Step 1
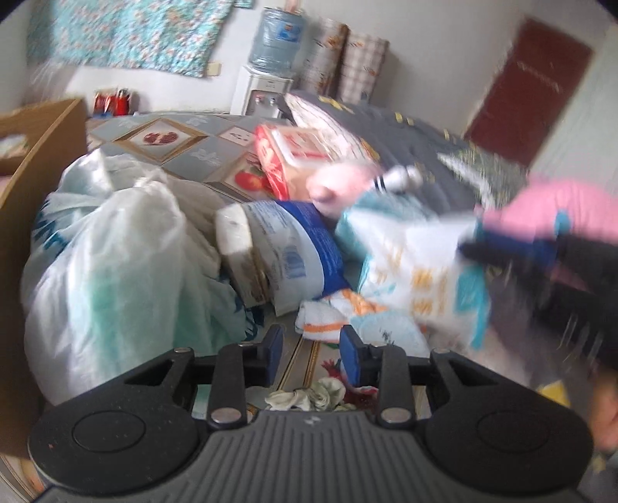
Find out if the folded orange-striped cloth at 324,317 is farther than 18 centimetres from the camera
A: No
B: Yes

B

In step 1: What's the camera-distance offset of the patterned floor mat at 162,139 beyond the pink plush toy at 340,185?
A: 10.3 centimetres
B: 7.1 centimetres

A

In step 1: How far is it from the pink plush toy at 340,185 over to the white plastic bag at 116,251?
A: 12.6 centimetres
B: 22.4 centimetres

B

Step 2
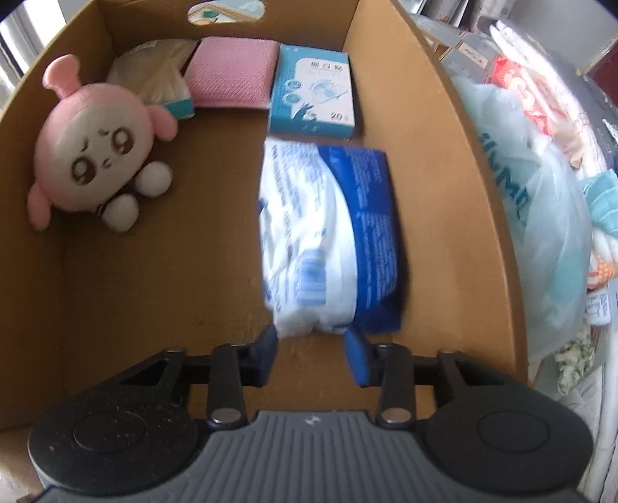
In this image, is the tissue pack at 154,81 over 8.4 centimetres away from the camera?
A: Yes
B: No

A

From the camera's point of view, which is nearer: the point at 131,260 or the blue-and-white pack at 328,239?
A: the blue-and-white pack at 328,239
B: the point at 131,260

A

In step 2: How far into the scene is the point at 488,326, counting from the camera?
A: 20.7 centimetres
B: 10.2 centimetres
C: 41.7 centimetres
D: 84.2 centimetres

B

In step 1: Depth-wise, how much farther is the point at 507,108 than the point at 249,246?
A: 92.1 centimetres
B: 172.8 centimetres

B

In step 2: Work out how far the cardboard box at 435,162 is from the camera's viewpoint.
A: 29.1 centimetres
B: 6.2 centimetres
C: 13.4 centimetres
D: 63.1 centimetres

C

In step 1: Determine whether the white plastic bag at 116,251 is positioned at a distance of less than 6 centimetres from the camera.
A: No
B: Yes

A

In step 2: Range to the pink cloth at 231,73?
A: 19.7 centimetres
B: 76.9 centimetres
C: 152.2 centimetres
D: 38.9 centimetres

A

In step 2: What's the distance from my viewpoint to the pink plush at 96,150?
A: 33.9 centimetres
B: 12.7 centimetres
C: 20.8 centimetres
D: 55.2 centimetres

B

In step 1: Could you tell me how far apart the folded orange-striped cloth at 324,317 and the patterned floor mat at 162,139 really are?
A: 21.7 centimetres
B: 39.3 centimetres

B

